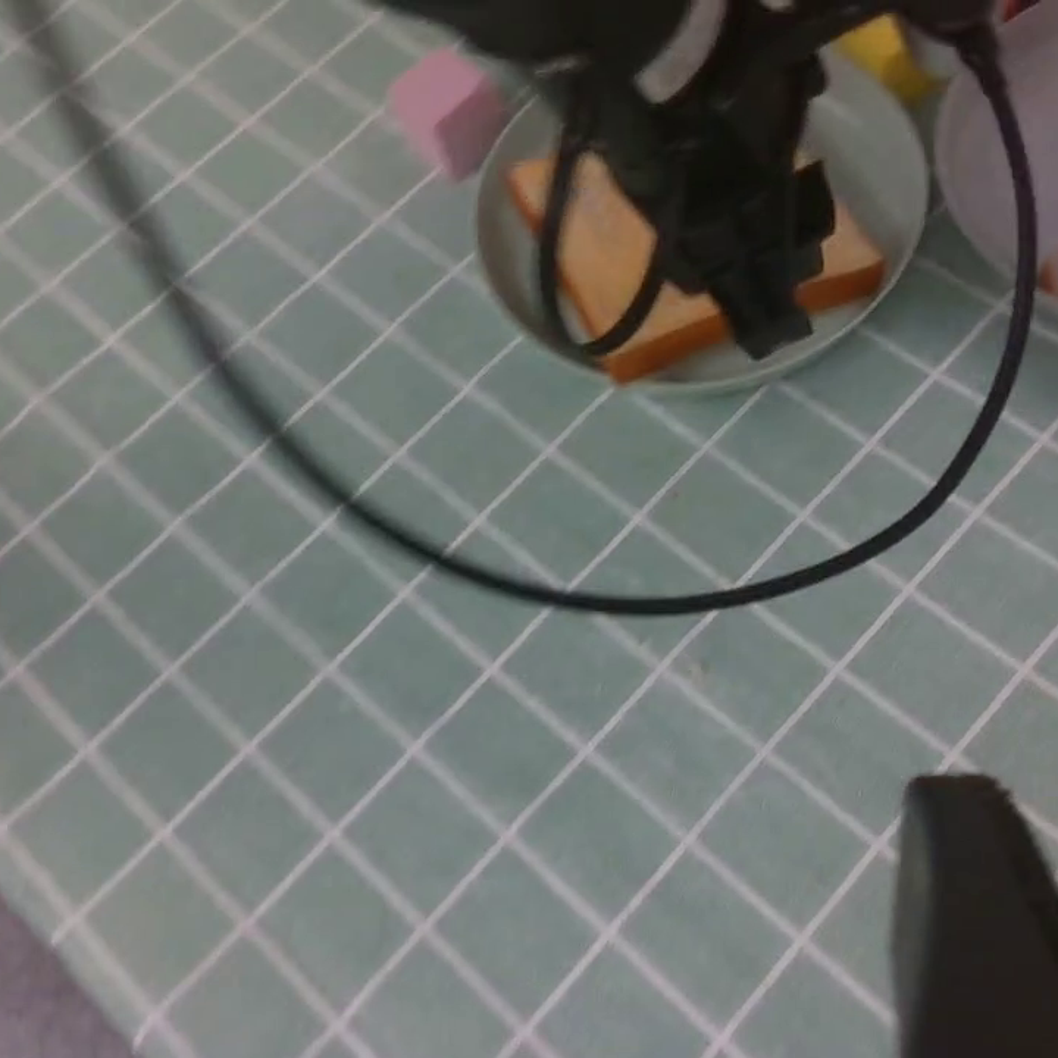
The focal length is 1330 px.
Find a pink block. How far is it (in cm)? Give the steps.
Pixel: (444, 97)
Endpoints: (409, 71), (489, 151)
Size in the image = sqrt((489 - 409)**2 + (151 - 71)**2) = 113 px
Physical size ~ 4.8 cm
Depth = focal length * physical size / size in the image = 1330 * 4.8 / 113 = 56.5 cm
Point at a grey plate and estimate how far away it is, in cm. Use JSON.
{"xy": [861, 134], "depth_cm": 56.9}
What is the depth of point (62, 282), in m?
0.613
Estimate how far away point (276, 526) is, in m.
0.533
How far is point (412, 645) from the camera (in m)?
0.500
